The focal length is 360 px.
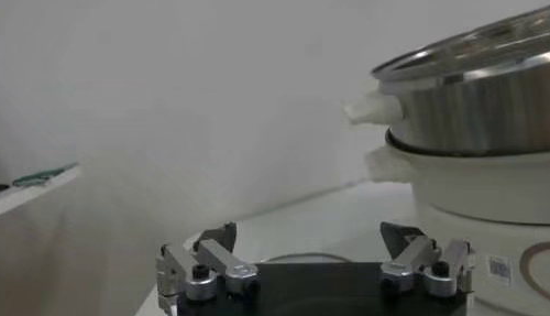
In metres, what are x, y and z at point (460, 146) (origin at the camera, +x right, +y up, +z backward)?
(0.138, 0.008, -0.262)

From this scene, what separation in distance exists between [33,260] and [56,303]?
109 millimetres

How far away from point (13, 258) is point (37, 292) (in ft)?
0.30

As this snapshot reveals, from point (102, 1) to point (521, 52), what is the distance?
691 millimetres

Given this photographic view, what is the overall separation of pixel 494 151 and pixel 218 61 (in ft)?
1.73

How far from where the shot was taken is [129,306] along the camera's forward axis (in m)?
0.81

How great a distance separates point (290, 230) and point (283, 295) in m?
0.44

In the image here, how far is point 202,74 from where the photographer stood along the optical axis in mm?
678

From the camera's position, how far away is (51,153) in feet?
2.46

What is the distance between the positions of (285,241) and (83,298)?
1.765ft

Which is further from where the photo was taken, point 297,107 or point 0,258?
point 0,258

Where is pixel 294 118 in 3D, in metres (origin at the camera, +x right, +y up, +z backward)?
(0.037, 0.075, -0.680)

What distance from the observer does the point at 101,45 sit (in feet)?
2.25

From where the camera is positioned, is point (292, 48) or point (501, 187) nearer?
point (501, 187)

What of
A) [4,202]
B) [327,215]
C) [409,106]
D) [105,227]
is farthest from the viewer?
[105,227]

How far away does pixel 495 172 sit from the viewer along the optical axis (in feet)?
0.82

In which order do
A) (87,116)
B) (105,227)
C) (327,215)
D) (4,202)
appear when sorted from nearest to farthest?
(4,202), (327,215), (87,116), (105,227)

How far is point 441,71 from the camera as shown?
249 mm

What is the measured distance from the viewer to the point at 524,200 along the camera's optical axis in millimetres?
244

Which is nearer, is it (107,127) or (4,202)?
(4,202)

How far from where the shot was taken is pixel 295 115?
0.68m

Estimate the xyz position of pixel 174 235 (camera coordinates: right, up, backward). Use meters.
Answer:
(-0.207, -0.158, -0.763)

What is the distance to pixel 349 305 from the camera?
14.5cm
